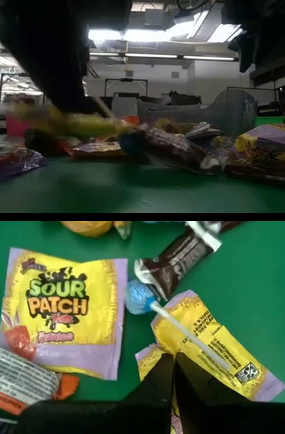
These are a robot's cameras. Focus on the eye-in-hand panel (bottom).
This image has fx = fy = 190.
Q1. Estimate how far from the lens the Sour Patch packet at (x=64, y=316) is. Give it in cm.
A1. 12.4 cm from the camera.

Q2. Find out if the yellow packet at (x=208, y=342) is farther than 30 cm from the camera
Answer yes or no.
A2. no

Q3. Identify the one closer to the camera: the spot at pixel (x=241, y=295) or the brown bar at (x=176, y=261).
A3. Should be the brown bar at (x=176, y=261).

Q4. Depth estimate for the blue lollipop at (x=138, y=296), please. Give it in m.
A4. It's about 0.120 m away.

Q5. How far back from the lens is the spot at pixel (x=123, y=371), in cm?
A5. It's about 13.2 cm away.

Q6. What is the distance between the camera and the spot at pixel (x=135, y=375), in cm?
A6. I'd estimate 13.2 cm.

